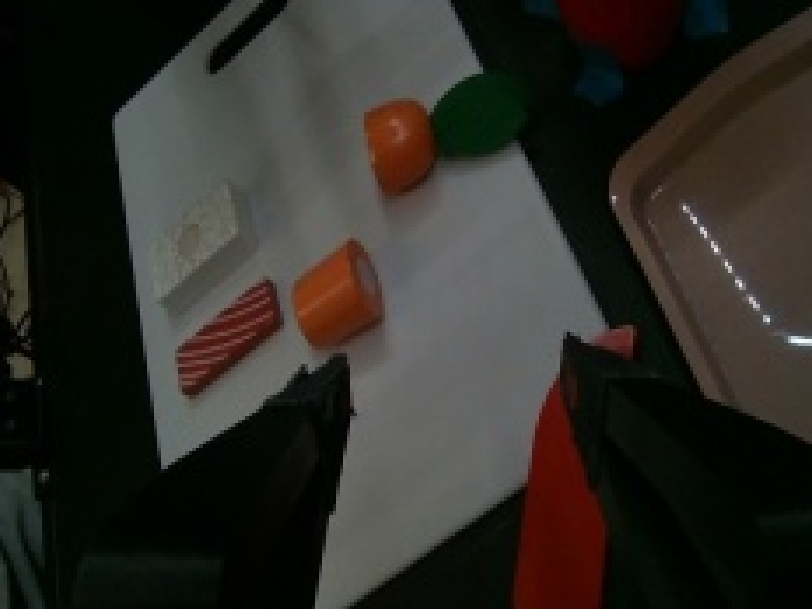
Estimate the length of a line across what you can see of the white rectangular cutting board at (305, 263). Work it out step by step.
True size ≈ 28.5 cm
Edges: (145, 342), (522, 159)
Size in the image = √((522 - 145)² + (342 - 159)²) = 419 px
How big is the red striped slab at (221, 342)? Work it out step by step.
True size ≈ 7.6 cm
Edges: (179, 377), (274, 300)
Size in the image = √((274 - 179)² + (377 - 300)²) = 122 px
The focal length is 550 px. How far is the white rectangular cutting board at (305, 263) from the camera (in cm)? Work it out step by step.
Distance = focal length · true size / size in the image = 550 · 28.5 / 419 = 37.4 cm
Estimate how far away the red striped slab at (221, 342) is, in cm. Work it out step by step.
Distance = focal length · true size / size in the image = 550 · 7.6 / 122 = 34.3 cm
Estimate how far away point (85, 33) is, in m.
0.549
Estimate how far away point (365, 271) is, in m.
0.323
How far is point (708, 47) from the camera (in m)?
0.296
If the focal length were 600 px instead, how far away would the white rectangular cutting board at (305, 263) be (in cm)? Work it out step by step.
Distance = focal length · true size / size in the image = 600 · 28.5 / 419 = 40.8 cm
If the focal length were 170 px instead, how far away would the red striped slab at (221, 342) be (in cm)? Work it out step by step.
Distance = focal length · true size / size in the image = 170 · 7.6 / 122 = 10.6 cm
